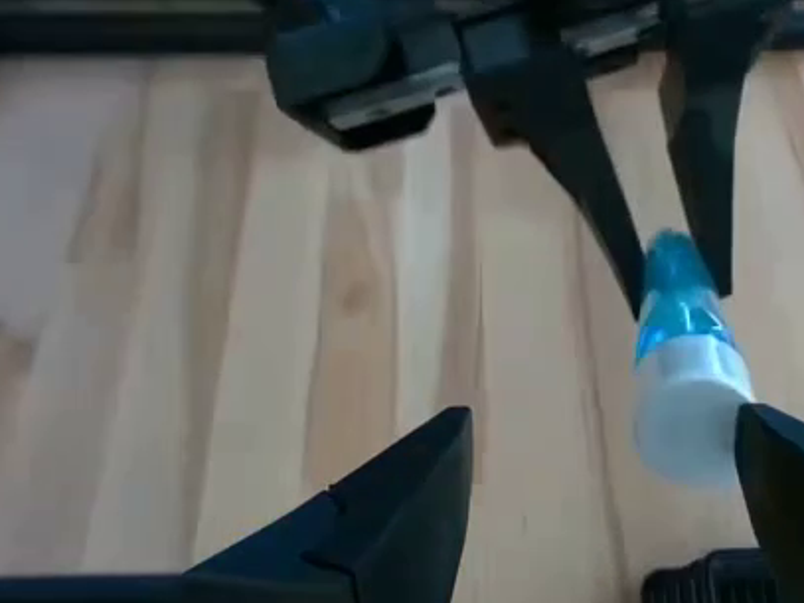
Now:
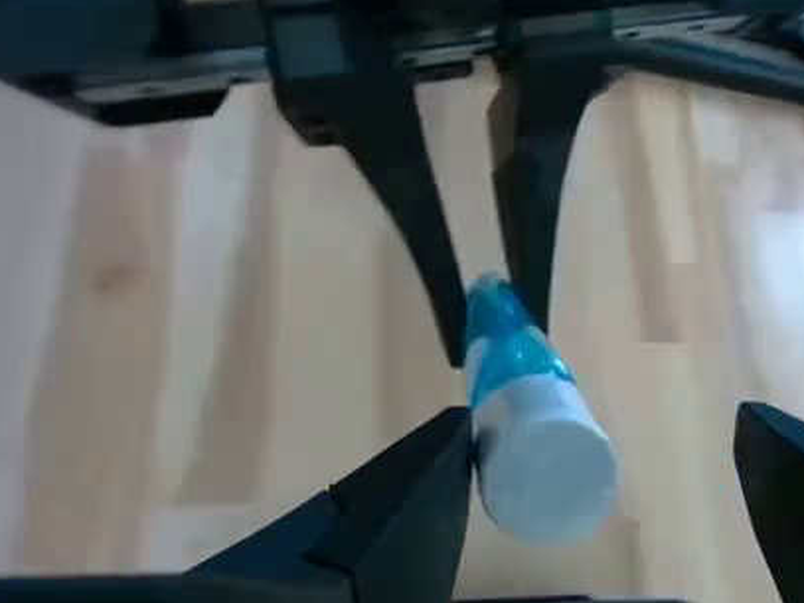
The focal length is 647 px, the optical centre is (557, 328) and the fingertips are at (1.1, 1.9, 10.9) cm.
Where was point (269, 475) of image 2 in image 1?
[488, 462]
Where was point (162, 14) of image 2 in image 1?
[388, 42]
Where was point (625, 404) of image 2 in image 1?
out of view
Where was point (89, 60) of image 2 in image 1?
[337, 86]
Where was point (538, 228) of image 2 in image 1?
[713, 178]
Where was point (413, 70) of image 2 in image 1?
[587, 61]
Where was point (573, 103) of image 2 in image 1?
[737, 54]
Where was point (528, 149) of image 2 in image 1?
[697, 106]
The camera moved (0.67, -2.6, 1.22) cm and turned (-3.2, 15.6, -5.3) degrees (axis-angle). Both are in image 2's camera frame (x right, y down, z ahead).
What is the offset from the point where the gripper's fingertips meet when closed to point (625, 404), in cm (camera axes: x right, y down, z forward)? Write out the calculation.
Same point in image 1: out of view, so can't triangulate
Depth by eye ≈ 34.8 cm
Right of the camera = (x - centre x) * depth / focal length = (625 - 557) * 34.8 / 647 = 3.7 cm
Down from the camera = (y - centre y) * depth / focal length = (404 - 328) * 34.8 / 647 = 4.1 cm
From the fingertips = (right, down, depth) - fingertips = (3.7, 4.1, 34.8) - (1.1, 1.9, 10.9) = (2.6, 2.2, 23.9) cm
Would closing now pinch that exact spot? no
